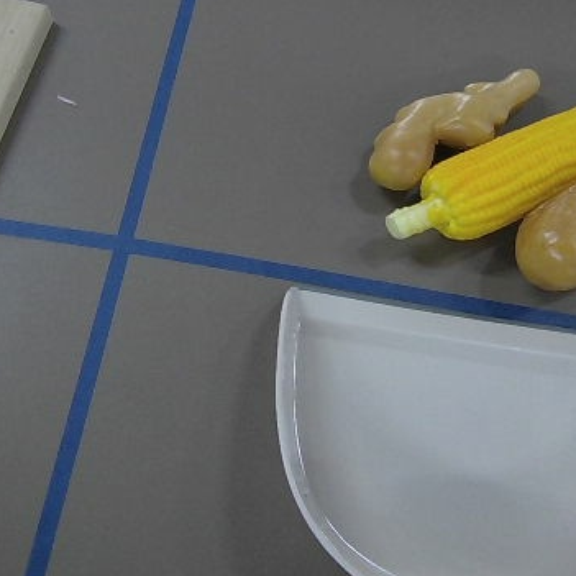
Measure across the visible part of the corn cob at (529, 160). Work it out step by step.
Physical size ≈ 4.4 cm
Edge pixels: (516, 130), (545, 198)
Apparent size = √((545 - 516)² + (198 - 130)²) = 74 px
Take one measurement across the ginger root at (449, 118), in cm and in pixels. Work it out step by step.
Physical size ≈ 3.9 cm
Edge pixels: (436, 96), (467, 146)
Apparent size = √((467 - 436)² + (146 - 96)²) = 59 px
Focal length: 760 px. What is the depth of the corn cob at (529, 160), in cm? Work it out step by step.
Distance = focal length × physical size / apparent size = 760 × 4.4 / 74 = 45.2 cm
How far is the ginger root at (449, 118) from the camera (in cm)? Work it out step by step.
Distance = focal length × physical size / apparent size = 760 × 3.9 / 59 = 50.2 cm
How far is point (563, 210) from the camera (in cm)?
42.8
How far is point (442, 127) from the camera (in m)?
0.474
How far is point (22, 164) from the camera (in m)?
0.481
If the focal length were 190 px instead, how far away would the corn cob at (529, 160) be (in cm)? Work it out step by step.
Distance = focal length × physical size / apparent size = 190 × 4.4 / 74 = 11.3 cm
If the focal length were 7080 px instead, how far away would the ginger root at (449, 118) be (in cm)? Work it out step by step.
Distance = focal length × physical size / apparent size = 7080 × 3.9 / 59 = 468.0 cm
